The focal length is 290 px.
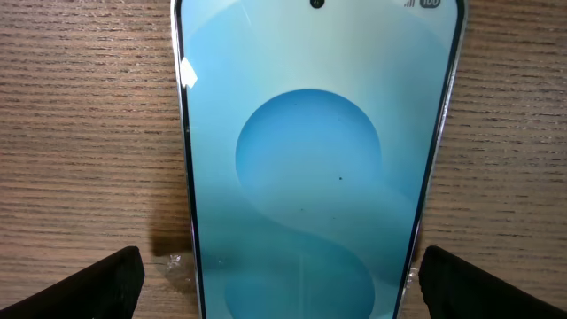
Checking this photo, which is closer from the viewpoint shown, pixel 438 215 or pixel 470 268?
pixel 470 268

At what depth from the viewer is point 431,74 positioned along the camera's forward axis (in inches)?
2.99

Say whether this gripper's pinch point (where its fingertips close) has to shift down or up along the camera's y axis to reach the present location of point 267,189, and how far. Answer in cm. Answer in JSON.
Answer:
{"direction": "up", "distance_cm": 2.5}

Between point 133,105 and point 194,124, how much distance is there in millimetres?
22

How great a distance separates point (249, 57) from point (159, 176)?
0.050 metres

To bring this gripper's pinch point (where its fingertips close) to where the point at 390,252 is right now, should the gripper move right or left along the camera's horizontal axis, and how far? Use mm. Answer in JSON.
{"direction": "right", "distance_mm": 36}

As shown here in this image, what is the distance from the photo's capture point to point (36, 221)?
4.02 inches

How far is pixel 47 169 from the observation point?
95 mm

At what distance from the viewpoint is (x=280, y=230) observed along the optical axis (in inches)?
3.63

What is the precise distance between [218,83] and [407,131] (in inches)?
2.15

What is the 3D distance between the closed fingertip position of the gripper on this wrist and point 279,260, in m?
0.001

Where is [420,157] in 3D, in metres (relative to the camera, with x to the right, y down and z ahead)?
(0.040, -0.001, 0.084)

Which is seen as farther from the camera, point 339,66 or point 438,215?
point 438,215

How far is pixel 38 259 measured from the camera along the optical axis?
107mm

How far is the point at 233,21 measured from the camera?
7.2cm

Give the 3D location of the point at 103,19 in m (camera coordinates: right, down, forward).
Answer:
(-0.051, -0.040, 0.080)

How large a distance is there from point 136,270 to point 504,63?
0.420 ft

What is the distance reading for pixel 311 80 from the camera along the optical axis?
76 millimetres

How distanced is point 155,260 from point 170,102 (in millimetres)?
60

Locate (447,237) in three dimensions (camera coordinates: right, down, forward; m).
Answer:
(0.058, 0.027, 0.101)

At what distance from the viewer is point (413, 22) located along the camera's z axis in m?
0.071

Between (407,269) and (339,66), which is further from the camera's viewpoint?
(407,269)

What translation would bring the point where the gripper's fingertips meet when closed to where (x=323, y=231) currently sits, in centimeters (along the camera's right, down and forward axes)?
(1.4, -1.1, -0.3)

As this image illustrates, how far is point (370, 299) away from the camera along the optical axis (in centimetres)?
10.1

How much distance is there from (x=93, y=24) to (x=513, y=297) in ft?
0.410
